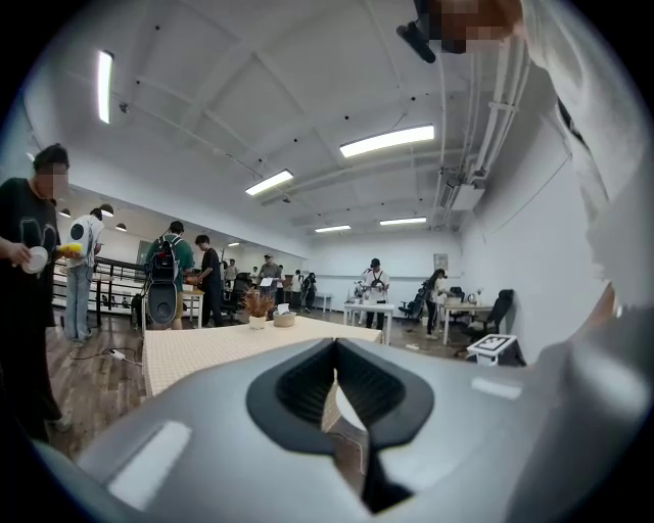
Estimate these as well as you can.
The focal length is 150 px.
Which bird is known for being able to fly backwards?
The hummingbird
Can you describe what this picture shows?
A wide-angle view from a gripper shows a large white room with several people standing around, some tables and chairs, and bright ceiling lights.
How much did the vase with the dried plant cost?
The photo can't show what it cost.
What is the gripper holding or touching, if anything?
A thin, pale object between its jaws
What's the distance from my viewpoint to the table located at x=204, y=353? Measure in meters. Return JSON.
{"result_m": 0.45}
